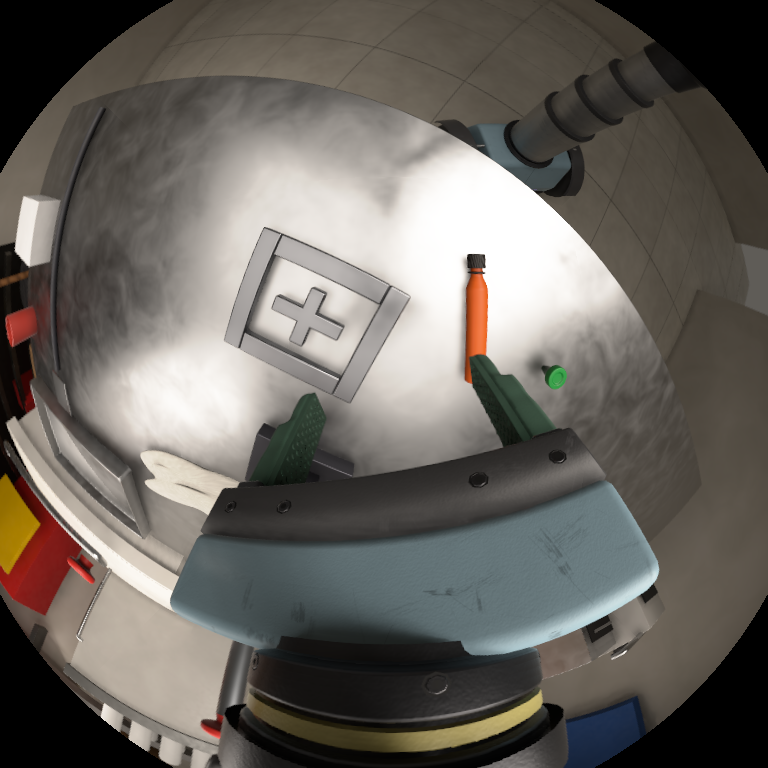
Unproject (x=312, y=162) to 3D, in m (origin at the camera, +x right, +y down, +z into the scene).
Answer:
(-0.069, -0.214, 0.185)

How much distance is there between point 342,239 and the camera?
0.222 meters

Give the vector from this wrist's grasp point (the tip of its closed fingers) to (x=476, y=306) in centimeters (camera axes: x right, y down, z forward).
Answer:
(8.1, -7.5, 7.6)

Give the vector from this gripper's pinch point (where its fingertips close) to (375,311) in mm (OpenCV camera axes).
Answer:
(-14, -74, 100)

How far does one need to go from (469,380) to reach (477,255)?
125 mm

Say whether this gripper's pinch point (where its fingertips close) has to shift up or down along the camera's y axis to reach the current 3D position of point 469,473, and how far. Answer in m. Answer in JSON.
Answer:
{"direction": "down", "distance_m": 0.018}

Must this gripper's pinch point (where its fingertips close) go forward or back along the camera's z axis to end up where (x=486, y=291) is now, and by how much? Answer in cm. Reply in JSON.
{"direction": "forward", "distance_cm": 7.1}

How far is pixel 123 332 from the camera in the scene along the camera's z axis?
24.9 cm

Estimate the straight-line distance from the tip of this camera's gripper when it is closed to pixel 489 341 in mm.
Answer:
163

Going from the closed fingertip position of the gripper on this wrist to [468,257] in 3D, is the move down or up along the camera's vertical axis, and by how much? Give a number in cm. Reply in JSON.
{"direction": "up", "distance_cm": 12.0}

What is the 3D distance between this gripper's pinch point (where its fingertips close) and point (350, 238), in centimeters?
16.0

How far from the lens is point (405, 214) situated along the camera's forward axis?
0.693 ft

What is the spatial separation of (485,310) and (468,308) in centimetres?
1.7

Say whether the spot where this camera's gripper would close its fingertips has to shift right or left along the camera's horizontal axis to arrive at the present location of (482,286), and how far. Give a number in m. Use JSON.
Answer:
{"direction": "right", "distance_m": 0.085}

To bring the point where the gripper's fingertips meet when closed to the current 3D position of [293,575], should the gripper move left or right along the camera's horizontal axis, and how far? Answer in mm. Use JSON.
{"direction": "left", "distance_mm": 24}

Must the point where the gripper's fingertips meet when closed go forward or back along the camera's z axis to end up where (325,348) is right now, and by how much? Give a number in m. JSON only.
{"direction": "forward", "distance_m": 0.116}

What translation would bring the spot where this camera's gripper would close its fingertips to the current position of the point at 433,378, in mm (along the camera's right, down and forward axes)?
(48, -9, 131)

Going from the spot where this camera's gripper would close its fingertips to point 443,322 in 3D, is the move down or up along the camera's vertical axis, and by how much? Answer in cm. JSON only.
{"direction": "up", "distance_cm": 6.5}

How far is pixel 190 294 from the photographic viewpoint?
23.7 centimetres
